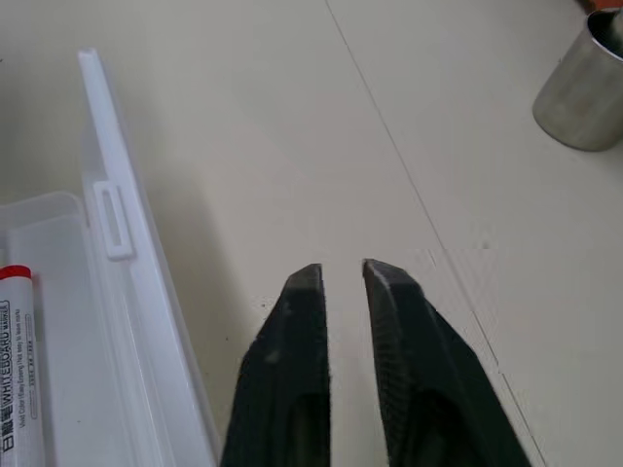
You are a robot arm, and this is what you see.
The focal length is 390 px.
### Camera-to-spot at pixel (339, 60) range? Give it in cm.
33.0 cm

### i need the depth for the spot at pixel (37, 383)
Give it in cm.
17.0 cm

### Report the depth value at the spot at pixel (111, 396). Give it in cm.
18.5 cm

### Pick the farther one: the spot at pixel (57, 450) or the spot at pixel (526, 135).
The spot at pixel (526, 135)

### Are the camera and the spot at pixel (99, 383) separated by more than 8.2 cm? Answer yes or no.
Yes

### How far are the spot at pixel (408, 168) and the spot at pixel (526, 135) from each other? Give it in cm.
11.3 cm

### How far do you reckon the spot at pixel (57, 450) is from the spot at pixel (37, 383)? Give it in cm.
3.2 cm

